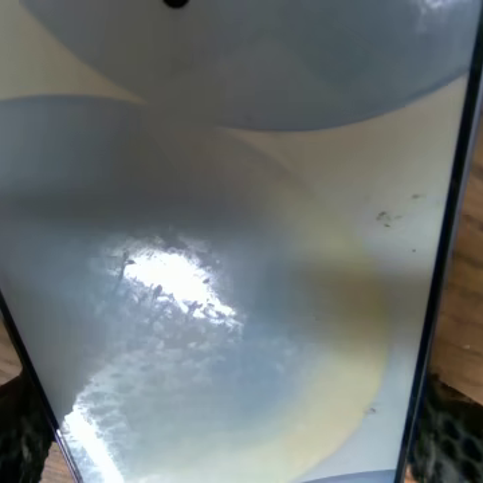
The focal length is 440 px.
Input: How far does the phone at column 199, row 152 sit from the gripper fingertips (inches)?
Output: 2.2in
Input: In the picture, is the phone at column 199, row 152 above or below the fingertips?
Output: above
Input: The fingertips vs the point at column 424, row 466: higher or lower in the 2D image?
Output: higher
